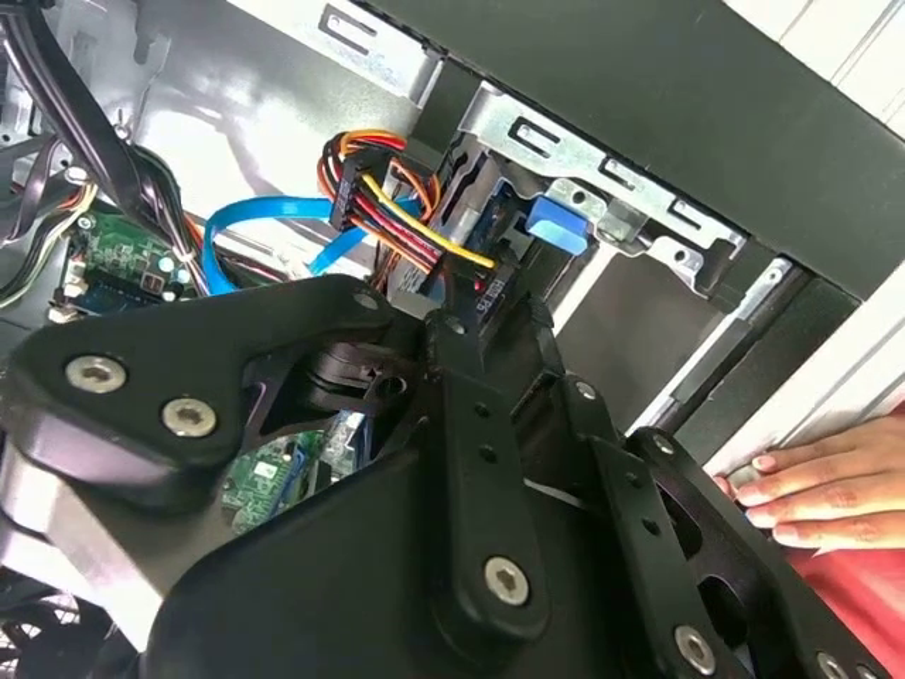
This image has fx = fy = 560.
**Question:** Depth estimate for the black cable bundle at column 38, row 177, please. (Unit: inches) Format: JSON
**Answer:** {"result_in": 8.2}

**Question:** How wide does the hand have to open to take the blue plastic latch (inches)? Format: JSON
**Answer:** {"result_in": 0.4}

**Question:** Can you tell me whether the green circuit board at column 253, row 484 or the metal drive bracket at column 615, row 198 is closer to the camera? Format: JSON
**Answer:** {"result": "metal drive bracket"}

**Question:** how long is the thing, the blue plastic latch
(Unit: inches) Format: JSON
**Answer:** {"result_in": 0.6}

